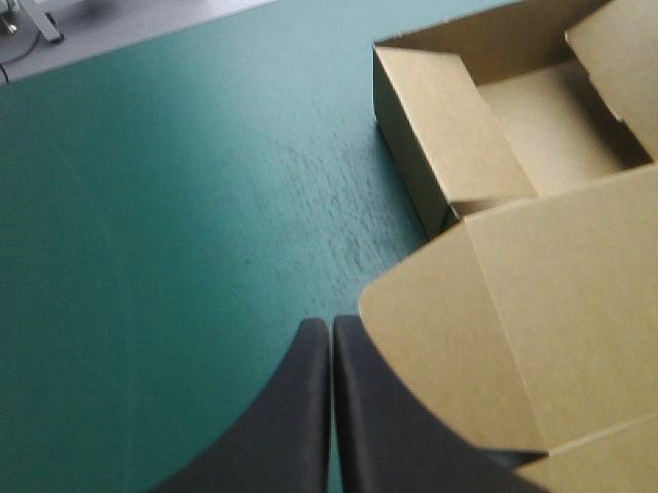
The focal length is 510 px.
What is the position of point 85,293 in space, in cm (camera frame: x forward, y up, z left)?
(50.0, -7.0, 23.3)

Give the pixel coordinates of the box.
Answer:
[536,278]

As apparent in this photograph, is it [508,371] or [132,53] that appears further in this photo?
[132,53]

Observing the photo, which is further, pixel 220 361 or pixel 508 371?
pixel 220 361

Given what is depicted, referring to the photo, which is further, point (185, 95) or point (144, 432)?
point (185, 95)

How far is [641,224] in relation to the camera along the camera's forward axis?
394 millimetres

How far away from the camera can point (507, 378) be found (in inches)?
14.35

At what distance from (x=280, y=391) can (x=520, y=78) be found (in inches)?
22.73

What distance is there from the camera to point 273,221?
51.9 cm

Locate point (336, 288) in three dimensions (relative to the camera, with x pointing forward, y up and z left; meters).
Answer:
(0.477, -0.063, -0.011)

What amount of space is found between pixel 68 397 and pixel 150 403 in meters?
0.08

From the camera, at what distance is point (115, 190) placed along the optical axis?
1.833 feet

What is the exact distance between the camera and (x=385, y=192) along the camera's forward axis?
523mm

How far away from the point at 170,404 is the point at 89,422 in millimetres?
69

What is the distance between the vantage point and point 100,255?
52.0 cm

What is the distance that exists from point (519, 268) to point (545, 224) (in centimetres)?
4.1

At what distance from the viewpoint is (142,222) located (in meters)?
0.54

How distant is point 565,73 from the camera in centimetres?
57.6
